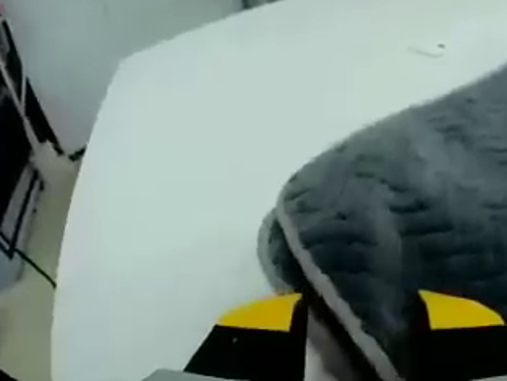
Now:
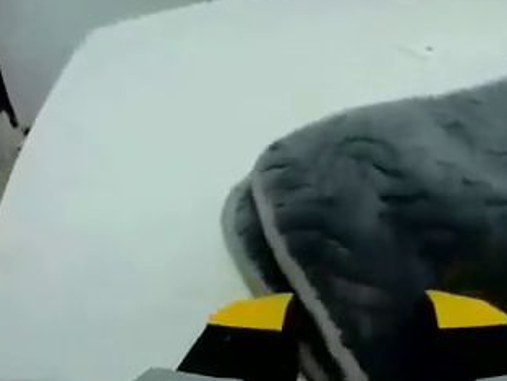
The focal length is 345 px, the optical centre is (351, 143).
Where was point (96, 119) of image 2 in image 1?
[136, 153]
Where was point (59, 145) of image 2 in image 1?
[104, 182]
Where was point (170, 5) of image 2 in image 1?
[198, 17]
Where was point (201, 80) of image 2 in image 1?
[228, 104]
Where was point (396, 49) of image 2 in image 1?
[411, 47]
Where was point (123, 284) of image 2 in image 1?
[172, 302]
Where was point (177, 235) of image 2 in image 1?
[215, 257]
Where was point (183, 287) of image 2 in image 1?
[222, 301]
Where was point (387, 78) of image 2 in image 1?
[402, 81]
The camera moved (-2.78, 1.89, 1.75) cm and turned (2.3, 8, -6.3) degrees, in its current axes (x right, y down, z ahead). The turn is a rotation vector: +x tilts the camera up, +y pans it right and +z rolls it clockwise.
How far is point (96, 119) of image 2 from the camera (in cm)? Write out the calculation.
Match in image 1: (136, 153)
Lens distortion: too large to triangulate
Estimated depth ≈ 27.1 cm
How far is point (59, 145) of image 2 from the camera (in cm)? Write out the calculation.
Match in image 1: (104, 182)
Lens distortion: too large to triangulate
Estimated depth ≈ 23.1 cm
